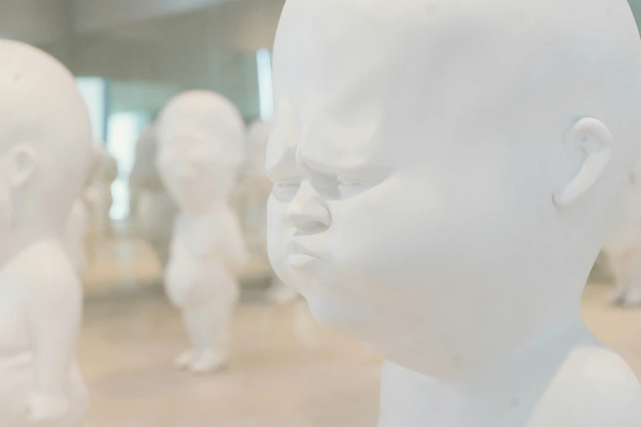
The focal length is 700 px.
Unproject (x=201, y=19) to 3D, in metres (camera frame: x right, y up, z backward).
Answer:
(-0.64, 1.04, -3.77)

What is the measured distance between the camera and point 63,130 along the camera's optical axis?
144cm

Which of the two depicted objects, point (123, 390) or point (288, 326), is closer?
point (123, 390)

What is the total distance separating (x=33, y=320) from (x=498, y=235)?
0.99 metres

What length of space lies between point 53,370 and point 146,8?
8.78 feet

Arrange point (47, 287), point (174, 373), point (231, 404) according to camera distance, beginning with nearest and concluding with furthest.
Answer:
point (47, 287) < point (231, 404) < point (174, 373)

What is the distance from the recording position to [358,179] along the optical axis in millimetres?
818

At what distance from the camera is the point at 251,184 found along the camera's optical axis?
381cm

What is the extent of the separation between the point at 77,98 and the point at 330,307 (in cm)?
92

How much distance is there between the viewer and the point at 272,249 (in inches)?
36.8

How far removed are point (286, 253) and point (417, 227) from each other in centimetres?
19

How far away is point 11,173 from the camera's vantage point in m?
1.39

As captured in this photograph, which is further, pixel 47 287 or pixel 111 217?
pixel 111 217

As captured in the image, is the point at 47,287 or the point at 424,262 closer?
the point at 424,262

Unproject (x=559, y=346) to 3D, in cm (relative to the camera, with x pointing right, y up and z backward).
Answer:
(30, -17, -88)

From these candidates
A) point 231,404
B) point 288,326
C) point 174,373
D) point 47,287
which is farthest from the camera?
point 288,326

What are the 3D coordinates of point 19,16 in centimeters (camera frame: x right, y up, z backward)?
(-137, 90, -320)

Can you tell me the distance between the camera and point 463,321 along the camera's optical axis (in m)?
0.84

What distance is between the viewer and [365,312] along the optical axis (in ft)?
2.80

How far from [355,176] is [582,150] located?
0.88ft

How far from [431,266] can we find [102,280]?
357cm

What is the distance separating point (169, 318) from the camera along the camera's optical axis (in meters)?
3.53

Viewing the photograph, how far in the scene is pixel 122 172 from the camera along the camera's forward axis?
3736 millimetres
